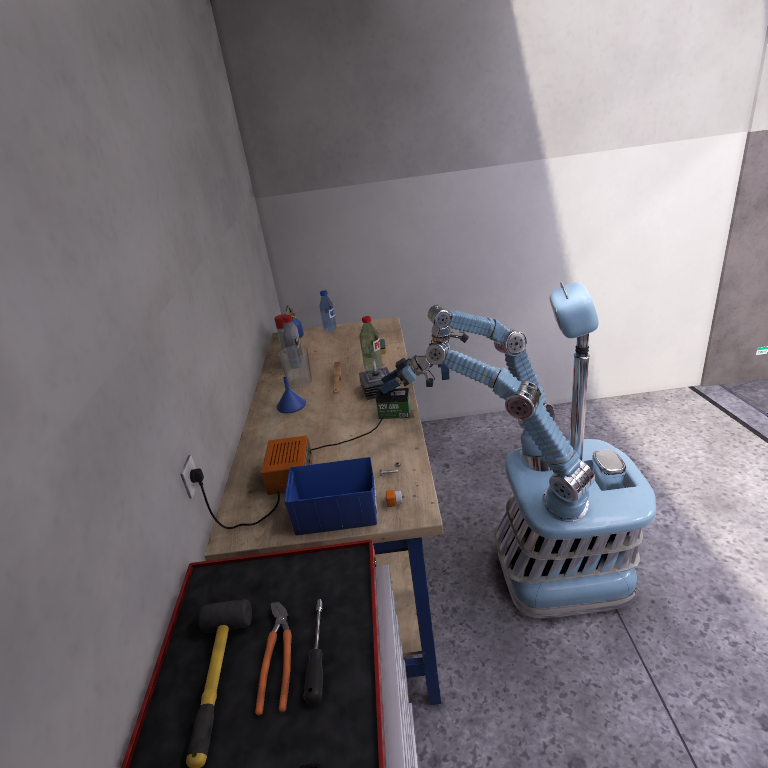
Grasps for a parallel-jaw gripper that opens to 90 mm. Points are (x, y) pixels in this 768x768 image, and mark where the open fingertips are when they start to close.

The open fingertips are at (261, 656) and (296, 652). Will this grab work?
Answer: Yes

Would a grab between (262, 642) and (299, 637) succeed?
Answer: Yes

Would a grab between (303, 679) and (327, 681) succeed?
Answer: Yes

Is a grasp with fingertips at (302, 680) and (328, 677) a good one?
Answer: Yes

